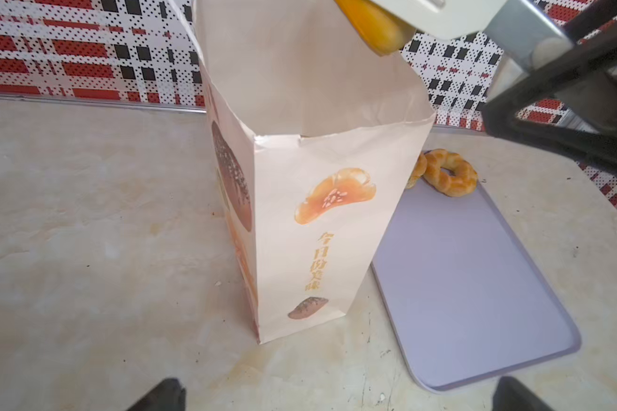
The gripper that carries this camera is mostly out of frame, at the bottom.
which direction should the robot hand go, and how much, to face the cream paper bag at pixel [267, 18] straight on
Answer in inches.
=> The move is 2.6 in left and 4.3 in up.
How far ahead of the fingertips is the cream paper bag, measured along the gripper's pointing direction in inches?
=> Approx. 11.5 in.
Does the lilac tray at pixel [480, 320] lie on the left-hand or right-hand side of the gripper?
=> I'd say right.
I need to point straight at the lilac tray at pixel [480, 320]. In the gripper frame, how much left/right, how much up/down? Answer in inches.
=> The in-plane displacement from the gripper axis to the lilac tray at pixel [480, 320] amounts to 7.6 in right and 8.6 in down.
